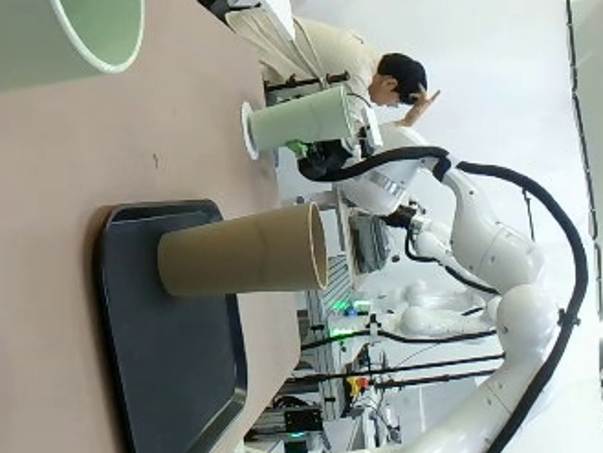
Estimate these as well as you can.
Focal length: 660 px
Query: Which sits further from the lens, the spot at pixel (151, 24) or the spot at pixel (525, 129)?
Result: The spot at pixel (525, 129)
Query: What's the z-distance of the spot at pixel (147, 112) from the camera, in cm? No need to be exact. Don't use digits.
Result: Sixty-eight centimetres
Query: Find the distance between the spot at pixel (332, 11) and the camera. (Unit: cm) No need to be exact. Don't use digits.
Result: Three hundred fifty-three centimetres
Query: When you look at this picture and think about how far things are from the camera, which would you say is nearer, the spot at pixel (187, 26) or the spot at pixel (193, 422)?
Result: The spot at pixel (193, 422)
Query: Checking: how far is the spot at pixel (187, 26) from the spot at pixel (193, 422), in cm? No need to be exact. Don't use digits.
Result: Fifty-one centimetres
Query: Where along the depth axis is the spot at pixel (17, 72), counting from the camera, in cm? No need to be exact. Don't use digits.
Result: Twenty-three centimetres
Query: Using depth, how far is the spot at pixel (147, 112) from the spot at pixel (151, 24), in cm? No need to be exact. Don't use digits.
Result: Twelve centimetres
